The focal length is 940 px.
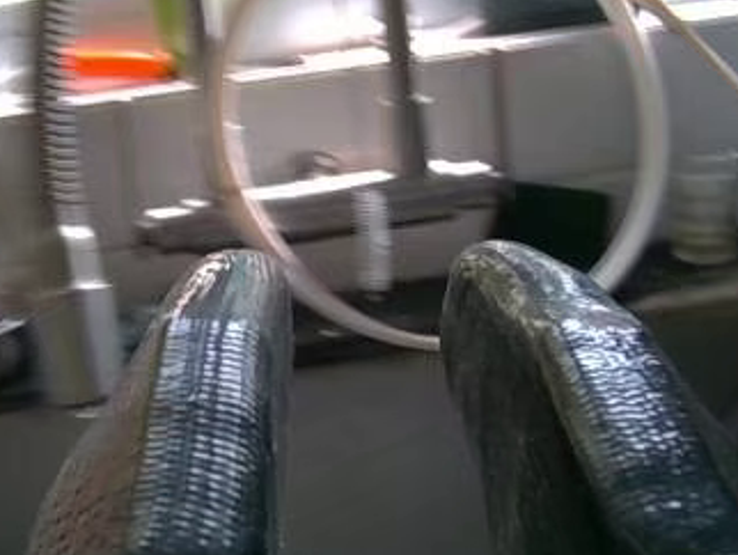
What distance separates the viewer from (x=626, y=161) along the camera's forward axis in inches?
20.52

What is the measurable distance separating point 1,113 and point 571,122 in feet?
1.04

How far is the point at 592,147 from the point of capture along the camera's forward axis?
517 mm

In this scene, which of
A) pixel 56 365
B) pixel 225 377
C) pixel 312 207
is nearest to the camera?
pixel 225 377

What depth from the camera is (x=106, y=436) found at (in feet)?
0.22

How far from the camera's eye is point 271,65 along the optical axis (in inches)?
19.90

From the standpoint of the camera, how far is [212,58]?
1.427 ft

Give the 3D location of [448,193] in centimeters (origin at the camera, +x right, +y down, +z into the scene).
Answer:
(4.0, -4.3, 47.3)

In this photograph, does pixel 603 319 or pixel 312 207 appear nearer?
pixel 603 319

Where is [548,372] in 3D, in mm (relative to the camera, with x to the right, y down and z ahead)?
(14, 7, 71)

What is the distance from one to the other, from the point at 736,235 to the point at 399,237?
0.626 feet

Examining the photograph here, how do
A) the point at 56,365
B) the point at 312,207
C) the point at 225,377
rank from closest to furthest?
the point at 225,377, the point at 56,365, the point at 312,207

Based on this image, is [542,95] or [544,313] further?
[542,95]

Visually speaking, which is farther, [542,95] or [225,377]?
[542,95]

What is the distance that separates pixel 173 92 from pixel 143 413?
0.42 metres

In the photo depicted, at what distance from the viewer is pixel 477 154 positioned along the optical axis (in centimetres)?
48.3

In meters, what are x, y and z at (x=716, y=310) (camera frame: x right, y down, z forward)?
(0.182, 0.017, 0.496)

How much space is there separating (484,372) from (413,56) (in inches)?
15.35

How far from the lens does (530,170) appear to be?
1.706ft

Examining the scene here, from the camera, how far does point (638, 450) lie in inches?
2.50

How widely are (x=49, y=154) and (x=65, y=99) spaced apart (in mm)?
19

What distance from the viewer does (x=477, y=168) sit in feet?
1.56

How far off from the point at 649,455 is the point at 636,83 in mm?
473
